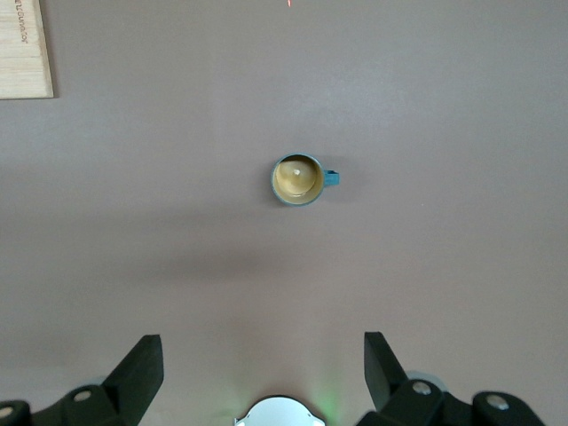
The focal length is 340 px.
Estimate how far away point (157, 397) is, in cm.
71.8
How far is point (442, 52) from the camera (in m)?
0.57
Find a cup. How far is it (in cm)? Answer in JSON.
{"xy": [298, 177], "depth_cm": 61.4}
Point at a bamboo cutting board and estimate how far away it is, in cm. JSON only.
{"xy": [24, 66], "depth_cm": 58.9}
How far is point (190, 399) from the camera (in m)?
0.72
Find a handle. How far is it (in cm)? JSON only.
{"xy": [332, 177], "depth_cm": 58.7}
